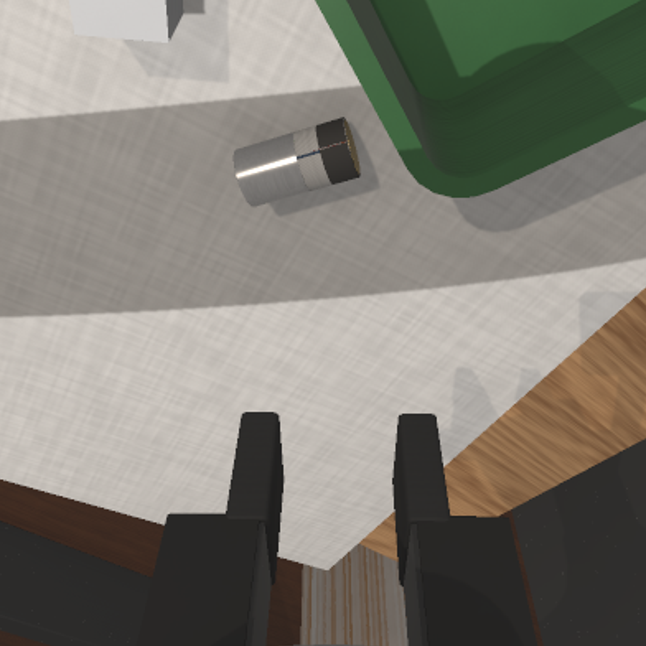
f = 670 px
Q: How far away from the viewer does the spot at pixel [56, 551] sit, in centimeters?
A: 197.0
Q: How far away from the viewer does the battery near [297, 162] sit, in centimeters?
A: 27.9
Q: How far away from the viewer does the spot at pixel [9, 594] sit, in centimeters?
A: 181.2
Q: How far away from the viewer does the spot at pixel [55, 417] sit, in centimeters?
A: 42.5
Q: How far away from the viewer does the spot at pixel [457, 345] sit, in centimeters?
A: 38.2
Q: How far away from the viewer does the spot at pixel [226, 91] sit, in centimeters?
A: 28.5
